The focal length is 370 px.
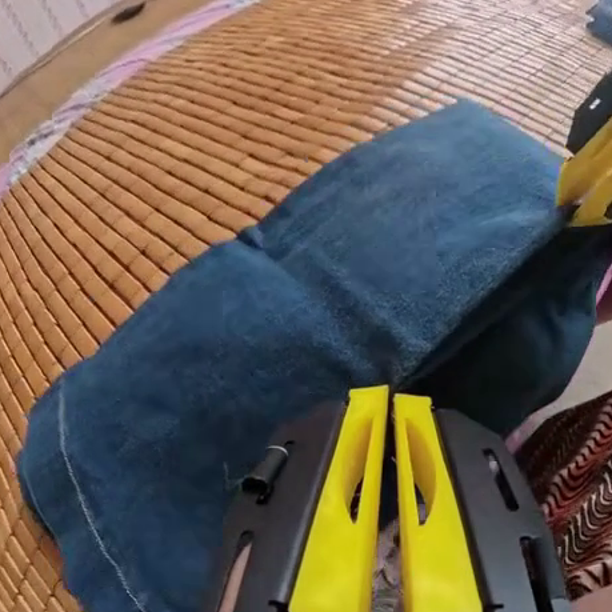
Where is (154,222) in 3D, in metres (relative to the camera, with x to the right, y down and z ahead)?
(-0.192, -0.109, 0.467)

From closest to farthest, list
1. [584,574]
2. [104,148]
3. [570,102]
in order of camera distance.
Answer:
[584,574] < [570,102] < [104,148]

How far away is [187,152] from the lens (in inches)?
20.67

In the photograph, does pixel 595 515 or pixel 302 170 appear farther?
pixel 302 170

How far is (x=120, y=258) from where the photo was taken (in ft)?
1.471

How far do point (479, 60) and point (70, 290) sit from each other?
2.219 feet

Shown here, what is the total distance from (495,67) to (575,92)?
0.132 m

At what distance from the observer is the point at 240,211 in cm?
43.3

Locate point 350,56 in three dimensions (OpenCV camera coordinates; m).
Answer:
(0.049, -0.425, 0.579)

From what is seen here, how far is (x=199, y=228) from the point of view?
0.438m

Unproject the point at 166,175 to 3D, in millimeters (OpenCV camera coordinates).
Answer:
(-197, -183, 510)

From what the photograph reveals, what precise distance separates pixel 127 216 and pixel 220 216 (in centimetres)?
15.1

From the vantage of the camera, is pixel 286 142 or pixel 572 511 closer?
pixel 572 511

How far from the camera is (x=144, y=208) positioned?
48.5cm

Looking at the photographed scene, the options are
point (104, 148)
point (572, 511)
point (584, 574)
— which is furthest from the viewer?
point (104, 148)

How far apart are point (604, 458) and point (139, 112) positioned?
0.891m

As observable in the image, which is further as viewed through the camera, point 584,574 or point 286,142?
point 286,142

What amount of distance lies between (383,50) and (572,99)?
1.036 feet

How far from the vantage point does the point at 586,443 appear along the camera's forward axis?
40.0 centimetres

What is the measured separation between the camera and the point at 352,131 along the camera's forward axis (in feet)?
1.528

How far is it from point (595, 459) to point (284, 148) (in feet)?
1.813

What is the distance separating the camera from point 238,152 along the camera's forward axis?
499 mm

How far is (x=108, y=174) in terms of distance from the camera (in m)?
0.555
